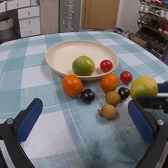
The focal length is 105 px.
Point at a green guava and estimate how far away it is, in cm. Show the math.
Location: (83, 65)
Edge pixels: (71, 66), (94, 66)
Size in the image = 94 − 71 = 23 px
True size ≈ 4.8 cm
Distance from the camera = focal length × true size / size in the image = 105 × 4.8 / 23 = 21.9 cm
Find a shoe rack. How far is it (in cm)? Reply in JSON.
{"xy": [155, 19], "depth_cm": 131.2}
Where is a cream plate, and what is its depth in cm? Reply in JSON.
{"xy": [60, 51], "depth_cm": 32.2}
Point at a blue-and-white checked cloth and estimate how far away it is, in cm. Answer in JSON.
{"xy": [36, 81], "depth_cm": 22.1}
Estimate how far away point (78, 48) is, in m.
0.355
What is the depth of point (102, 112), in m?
0.157
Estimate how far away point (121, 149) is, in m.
0.117
